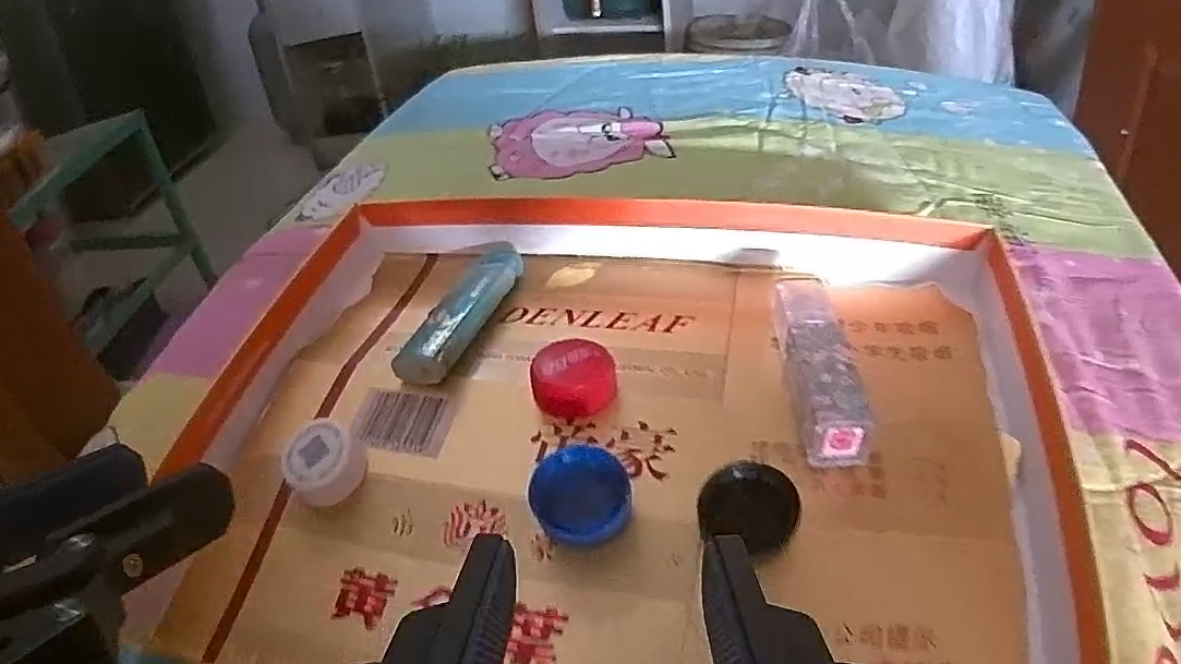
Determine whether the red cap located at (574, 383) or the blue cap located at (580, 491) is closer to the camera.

That's the blue cap.

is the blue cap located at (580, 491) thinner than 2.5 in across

yes

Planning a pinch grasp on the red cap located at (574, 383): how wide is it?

I'd estimate 3.0 cm.

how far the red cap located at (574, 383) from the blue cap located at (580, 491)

About 4.4 cm, straight-line.

